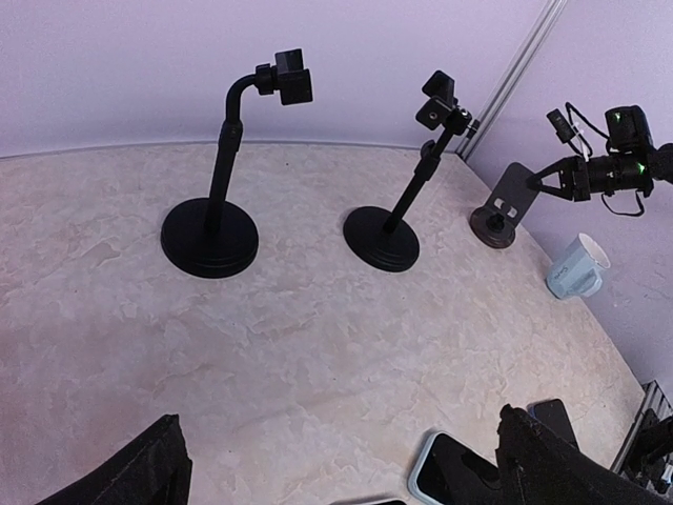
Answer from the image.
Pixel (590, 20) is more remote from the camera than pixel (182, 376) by 276 mm.
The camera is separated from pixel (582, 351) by 528 mm.
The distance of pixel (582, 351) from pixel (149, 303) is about 645 mm.
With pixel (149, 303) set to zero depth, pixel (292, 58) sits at -44 mm.
